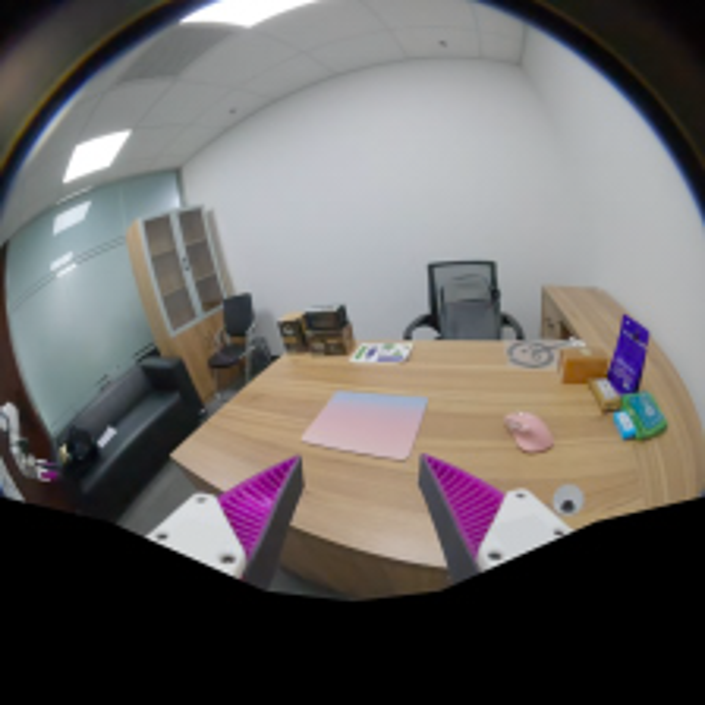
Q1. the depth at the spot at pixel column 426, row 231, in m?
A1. Approximately 1.793 meters.

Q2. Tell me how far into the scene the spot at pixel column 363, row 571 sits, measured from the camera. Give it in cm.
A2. Approximately 42.9 centimeters.

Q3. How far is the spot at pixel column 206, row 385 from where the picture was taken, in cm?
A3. Approximately 241.4 centimeters.

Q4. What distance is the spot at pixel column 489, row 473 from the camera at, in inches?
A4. Approximately 16.5 inches.

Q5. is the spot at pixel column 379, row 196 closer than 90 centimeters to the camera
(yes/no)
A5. No.

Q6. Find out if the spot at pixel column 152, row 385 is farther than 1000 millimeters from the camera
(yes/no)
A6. Yes.

